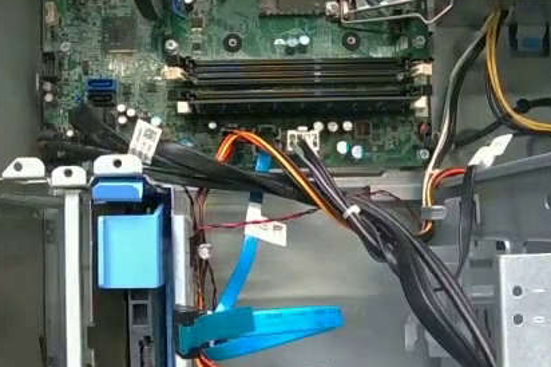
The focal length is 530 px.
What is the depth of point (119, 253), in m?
0.193
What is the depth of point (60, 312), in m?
0.349
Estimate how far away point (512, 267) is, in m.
0.191
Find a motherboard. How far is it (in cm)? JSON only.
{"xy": [195, 20], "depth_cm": 34.0}
